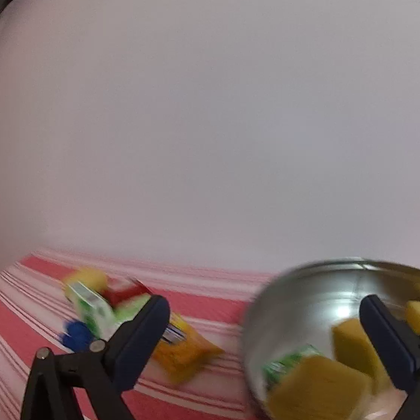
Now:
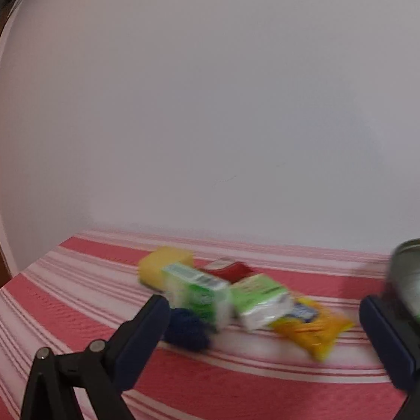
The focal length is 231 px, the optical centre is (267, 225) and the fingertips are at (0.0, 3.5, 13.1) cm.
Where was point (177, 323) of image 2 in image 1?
[75, 337]
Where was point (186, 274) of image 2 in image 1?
[82, 292]
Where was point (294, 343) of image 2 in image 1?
[159, 364]
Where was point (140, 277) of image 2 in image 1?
[65, 293]
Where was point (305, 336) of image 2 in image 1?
[166, 358]
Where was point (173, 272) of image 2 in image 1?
[75, 289]
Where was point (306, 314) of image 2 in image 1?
[174, 336]
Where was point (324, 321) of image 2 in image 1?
[186, 345]
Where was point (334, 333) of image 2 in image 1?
[194, 359]
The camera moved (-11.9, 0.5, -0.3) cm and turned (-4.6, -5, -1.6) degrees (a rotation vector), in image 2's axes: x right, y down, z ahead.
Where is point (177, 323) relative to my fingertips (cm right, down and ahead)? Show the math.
Same point in image 1: (75, 337)
Lens distortion: too large to triangulate
Estimated depth ≈ 19.3 cm
Right of the camera ≈ -8.5 cm
Down from the camera ≈ 9.4 cm
From the fingertips = (right, down, depth) − fingertips = (-8.5, 9.4, 19.3) − (0.0, 3.5, 13.1) = (-8.5, 5.9, 6.2) cm
Between the fingers? no
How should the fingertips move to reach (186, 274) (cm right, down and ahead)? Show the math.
Same point in image 1: (82, 292)
Lens distortion: too large to triangulate
Estimated depth ≈ 22.3 cm
Right of the camera ≈ -8.3 cm
Down from the camera ≈ 5.1 cm
From the fingertips = (right, down, depth) − fingertips = (-8.3, 5.1, 22.3) − (0.0, 3.5, 13.1) = (-8.3, 1.6, 9.2) cm
Between the fingers? no
